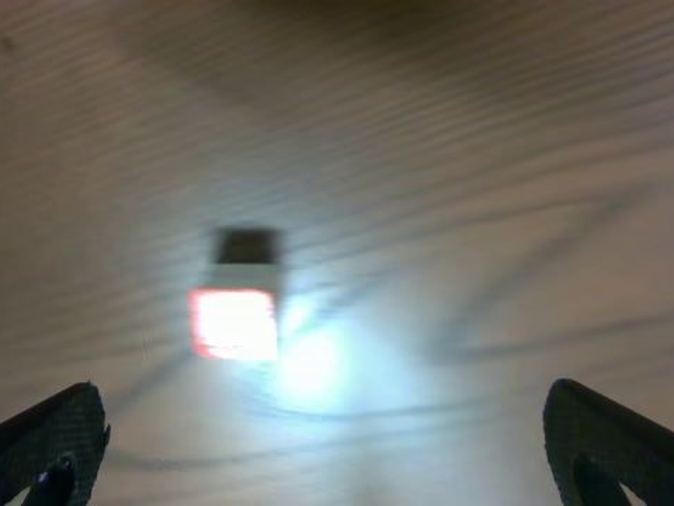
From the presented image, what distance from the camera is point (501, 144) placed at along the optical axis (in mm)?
188

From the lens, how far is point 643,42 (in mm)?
177

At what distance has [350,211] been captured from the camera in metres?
0.196

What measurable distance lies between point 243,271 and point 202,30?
9.7 cm

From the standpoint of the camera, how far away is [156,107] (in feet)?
0.597

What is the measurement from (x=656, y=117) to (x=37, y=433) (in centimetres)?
22.6

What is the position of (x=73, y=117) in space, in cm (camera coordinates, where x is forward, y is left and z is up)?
(18.3, 10.9, 5.6)

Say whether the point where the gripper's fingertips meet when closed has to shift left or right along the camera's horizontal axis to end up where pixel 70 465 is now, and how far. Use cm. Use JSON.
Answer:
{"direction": "left", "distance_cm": 4.5}

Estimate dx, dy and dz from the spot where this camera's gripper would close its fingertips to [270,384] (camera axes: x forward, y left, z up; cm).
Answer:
(12.7, 2.8, -3.0)

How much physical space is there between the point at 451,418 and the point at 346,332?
0.070m

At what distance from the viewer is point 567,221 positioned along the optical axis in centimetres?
19.8

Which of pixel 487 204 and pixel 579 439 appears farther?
pixel 487 204

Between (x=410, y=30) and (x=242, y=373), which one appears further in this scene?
(x=242, y=373)

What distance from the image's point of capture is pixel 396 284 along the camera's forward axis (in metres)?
0.206

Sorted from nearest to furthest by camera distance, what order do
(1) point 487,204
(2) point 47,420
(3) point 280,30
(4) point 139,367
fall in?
1. (2) point 47,420
2. (3) point 280,30
3. (1) point 487,204
4. (4) point 139,367

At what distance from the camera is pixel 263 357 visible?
0.217 metres

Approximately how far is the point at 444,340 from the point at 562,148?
0.097 m

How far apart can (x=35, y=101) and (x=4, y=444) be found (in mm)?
164

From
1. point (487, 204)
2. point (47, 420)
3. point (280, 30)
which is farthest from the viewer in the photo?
point (487, 204)

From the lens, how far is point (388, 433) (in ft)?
0.756

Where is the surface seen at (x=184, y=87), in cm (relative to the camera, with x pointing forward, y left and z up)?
(18.0, 6.1, 6.6)

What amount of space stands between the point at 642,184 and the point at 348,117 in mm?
126

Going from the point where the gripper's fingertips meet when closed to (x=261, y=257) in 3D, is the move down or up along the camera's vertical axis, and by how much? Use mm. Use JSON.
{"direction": "up", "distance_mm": 32}

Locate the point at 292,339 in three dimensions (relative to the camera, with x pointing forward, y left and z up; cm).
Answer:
(21.4, 2.1, -4.1)

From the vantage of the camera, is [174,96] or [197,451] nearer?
[174,96]

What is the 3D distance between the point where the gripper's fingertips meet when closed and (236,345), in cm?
9.4

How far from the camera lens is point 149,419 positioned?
0.228 m
